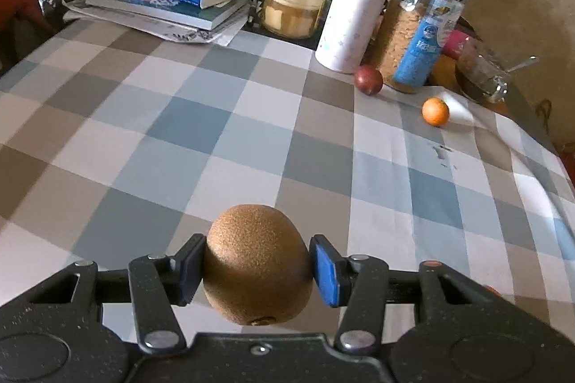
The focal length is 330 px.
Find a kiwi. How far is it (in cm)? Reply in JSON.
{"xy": [257, 260], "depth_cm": 12.1}
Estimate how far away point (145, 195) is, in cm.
24.1
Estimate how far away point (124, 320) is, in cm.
17.4
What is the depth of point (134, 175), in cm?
25.0
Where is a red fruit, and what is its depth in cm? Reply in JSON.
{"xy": [368, 79], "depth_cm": 38.0}
